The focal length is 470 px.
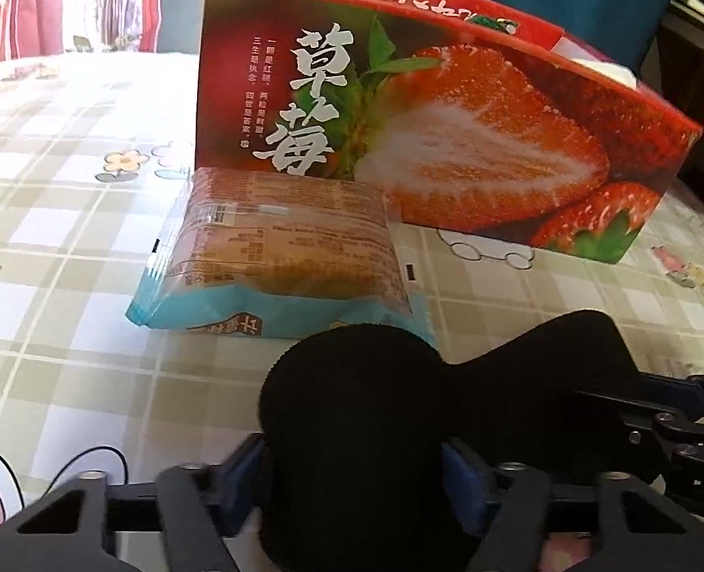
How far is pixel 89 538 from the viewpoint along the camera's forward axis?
0.202 feet

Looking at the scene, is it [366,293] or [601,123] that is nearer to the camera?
[366,293]

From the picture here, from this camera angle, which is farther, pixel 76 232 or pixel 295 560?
pixel 76 232

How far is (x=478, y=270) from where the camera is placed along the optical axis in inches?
10.77

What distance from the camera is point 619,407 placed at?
0.509 ft

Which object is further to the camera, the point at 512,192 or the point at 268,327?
the point at 512,192

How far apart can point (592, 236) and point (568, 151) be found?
76 mm

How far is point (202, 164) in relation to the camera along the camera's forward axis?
247 mm

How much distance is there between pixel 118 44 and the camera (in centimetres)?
73.1

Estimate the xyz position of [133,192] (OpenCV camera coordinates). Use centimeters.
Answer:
(-13.0, -5.8, 25.7)

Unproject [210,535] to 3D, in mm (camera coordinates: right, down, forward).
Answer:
(-24, 42, 69)

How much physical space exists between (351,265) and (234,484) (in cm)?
10.9

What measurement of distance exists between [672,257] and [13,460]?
0.49m

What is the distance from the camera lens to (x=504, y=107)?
23.1 centimetres

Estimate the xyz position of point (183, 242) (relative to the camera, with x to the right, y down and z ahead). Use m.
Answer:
(-0.067, -0.018, 0.181)

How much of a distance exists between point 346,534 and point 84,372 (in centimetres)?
12.4

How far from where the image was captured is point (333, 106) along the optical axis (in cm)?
23.0

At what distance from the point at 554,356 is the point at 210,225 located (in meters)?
0.16

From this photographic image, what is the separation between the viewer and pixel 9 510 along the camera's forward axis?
120 mm

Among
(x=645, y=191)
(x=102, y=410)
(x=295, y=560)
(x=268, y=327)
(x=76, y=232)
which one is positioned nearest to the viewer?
(x=295, y=560)

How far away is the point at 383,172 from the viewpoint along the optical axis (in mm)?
259

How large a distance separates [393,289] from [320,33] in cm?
12.6

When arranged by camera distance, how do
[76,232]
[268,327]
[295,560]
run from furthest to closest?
[76,232], [268,327], [295,560]
